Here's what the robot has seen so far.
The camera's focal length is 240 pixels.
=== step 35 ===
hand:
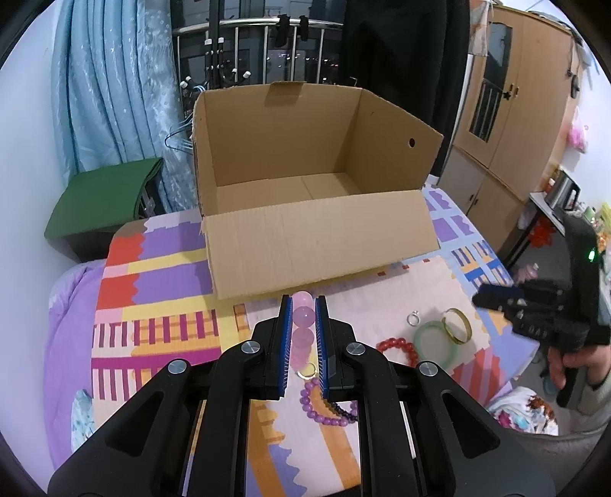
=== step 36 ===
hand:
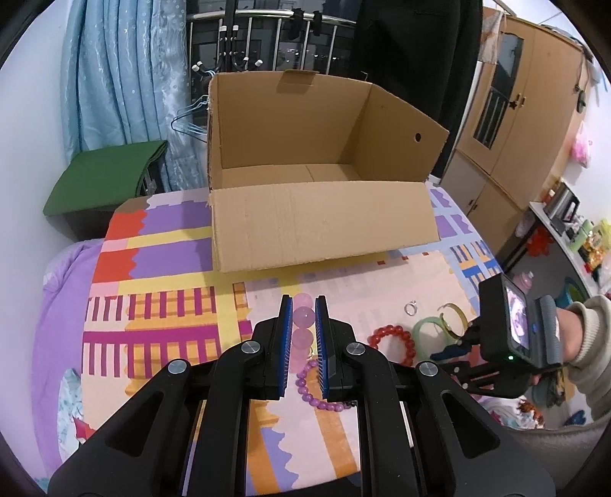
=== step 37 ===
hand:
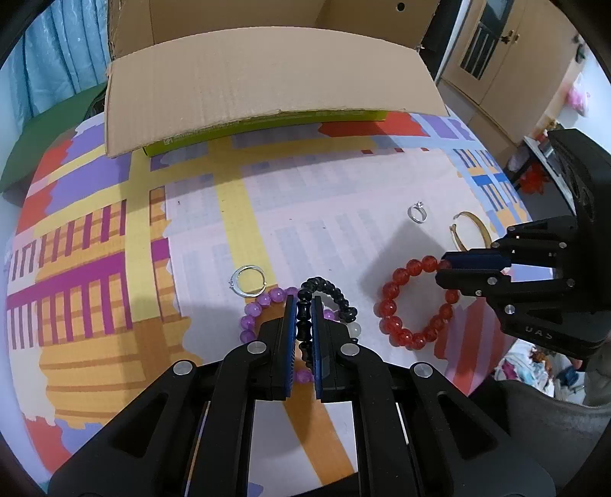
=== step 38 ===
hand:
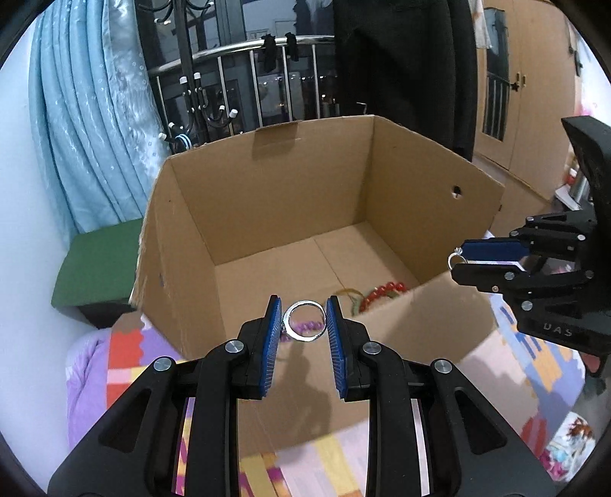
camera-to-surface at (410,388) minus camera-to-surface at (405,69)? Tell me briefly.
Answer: My estimate is -41.6 cm.
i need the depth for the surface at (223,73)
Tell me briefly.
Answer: Around 69.6 cm.
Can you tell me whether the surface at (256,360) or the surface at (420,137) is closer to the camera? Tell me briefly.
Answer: Pretty sure it's the surface at (256,360).
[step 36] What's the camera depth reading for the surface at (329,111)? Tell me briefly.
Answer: Roughly 41.9 cm.
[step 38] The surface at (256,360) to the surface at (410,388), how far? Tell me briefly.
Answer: roughly 5.5 cm
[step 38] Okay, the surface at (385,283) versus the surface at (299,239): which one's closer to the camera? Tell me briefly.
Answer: The surface at (385,283), I think.
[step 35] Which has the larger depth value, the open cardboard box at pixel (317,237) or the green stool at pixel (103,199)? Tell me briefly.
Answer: The green stool is the more distant one.
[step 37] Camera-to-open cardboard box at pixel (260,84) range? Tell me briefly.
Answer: 12.7 cm.
